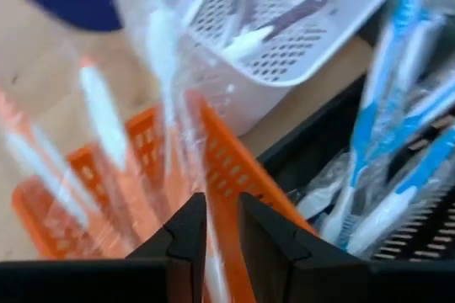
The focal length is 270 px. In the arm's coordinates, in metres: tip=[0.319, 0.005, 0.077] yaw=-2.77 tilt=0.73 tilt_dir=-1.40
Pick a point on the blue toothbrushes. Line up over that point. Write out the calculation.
Blue toothbrushes: pixel (431, 163)
Spot straight below the gripper: (187, 226)
Error right in the image: about 0.150 m
Error up in the image: about 0.036 m
Image right, in the arm's axes = (cos(yaw), sin(yaw)) = (cos(-2.77), sin(-2.77)) = (-0.932, -0.363)
Image up, in the arm's axes = (-sin(yaw), cos(yaw)) = (0.363, -0.932)
Move = error right * image right + error up * image up = 0.150 * (-0.932, -0.363) + 0.036 * (0.363, -0.932) = (-0.127, -0.088) m
Target = tip + move = (0.319, 0.005) + (-0.127, -0.088) = (0.192, -0.083) m
Distance to move = sqrt((-0.127)^2 + (-0.088)^2) = 0.155 m
Already lined up (within 0.02 m)? 0.155 >= 0.02, so no
